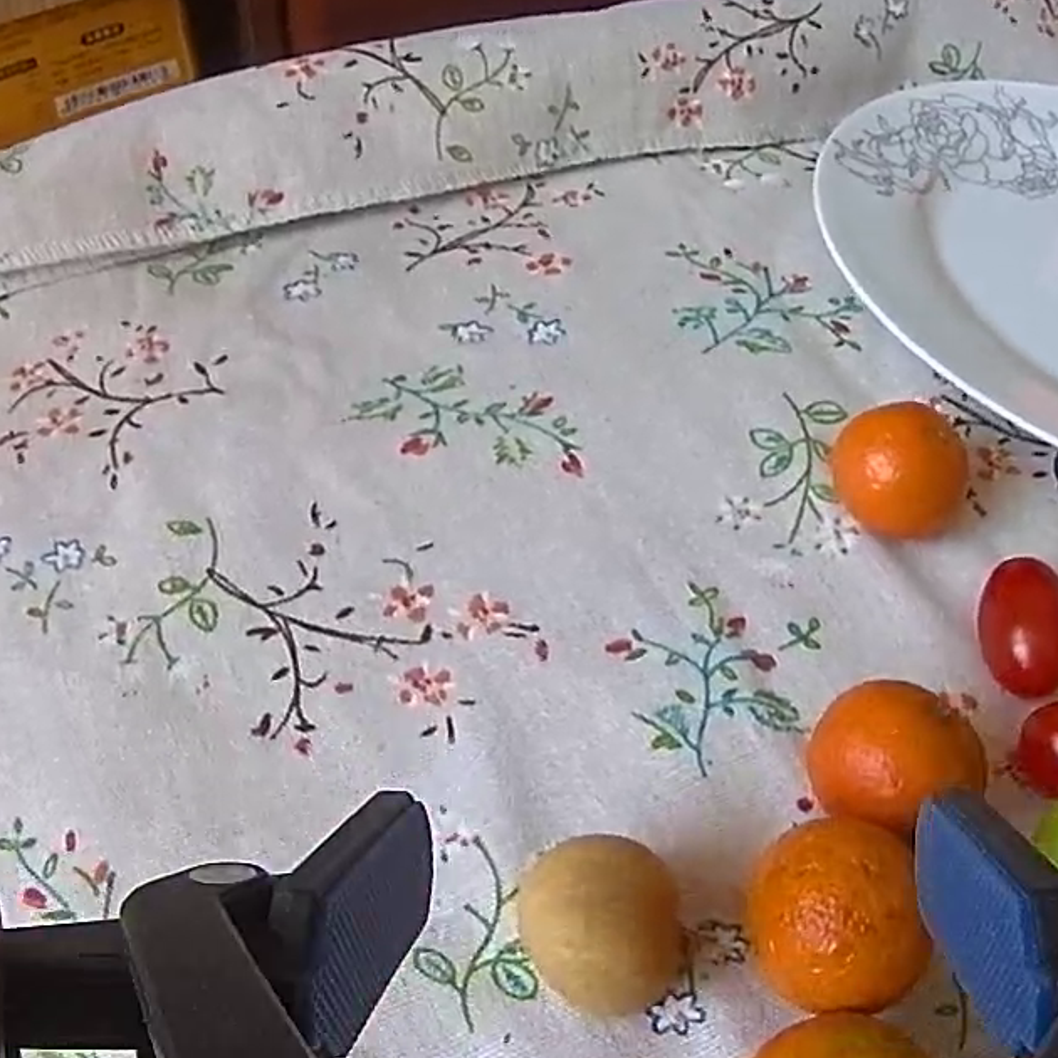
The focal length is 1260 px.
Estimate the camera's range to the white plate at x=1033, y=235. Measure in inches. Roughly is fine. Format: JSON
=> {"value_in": 14}
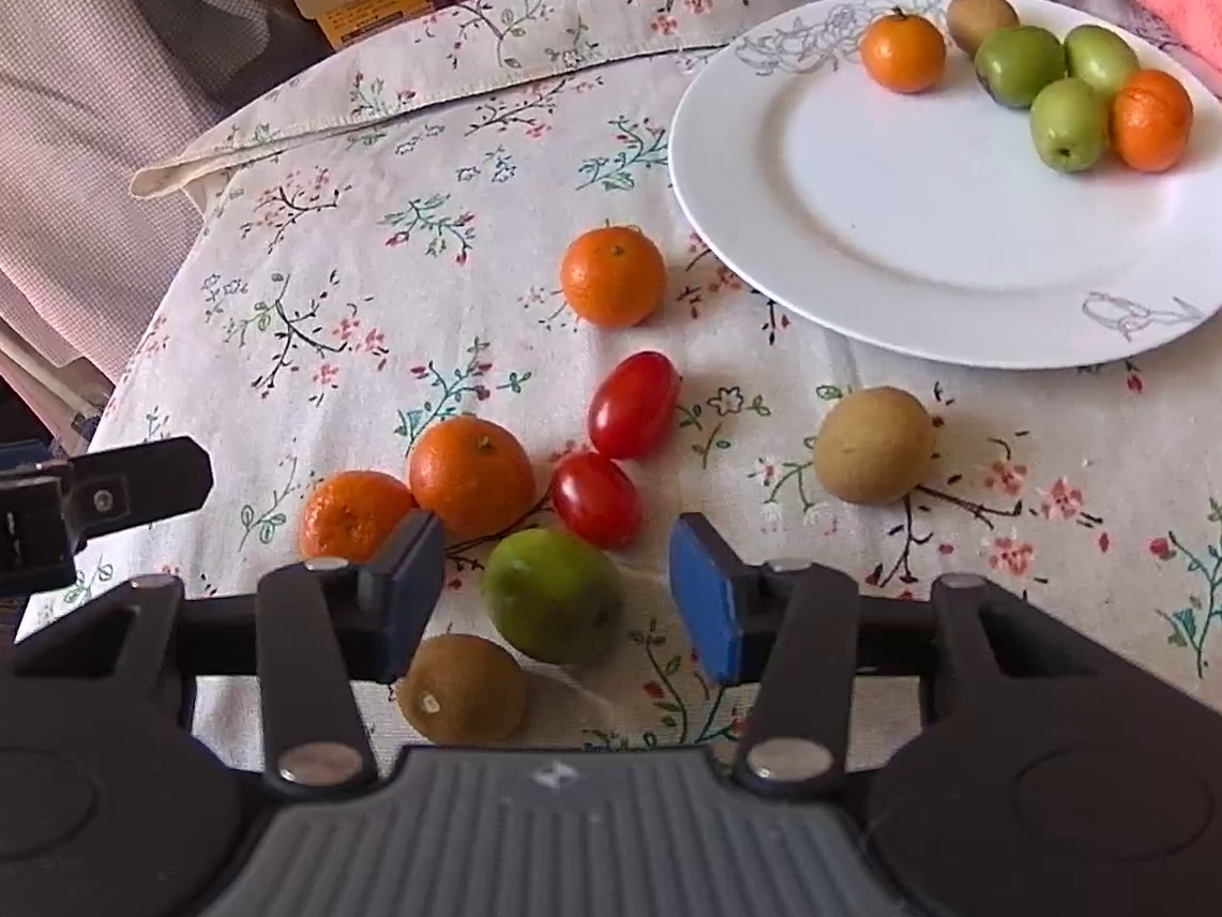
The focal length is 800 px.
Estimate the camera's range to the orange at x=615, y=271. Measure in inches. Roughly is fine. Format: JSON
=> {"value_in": 9}
